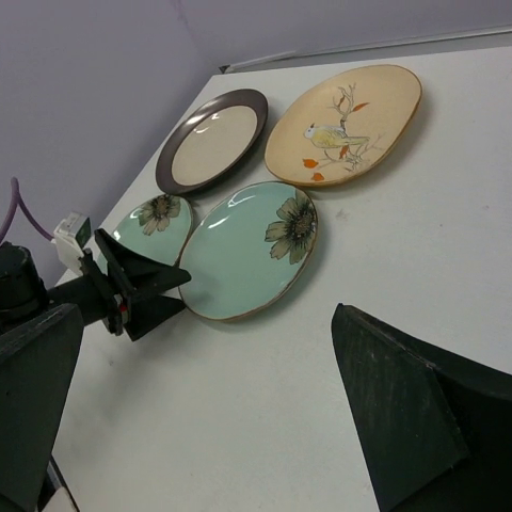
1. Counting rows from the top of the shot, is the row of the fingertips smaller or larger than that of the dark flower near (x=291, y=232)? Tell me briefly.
The row number is larger for the fingertips.
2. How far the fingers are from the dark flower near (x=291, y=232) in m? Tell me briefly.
About 0.366 m from the dark flower near (x=291, y=232).
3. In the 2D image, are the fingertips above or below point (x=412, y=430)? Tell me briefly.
The fingertips appear above point (x=412, y=430) in the 2D image.
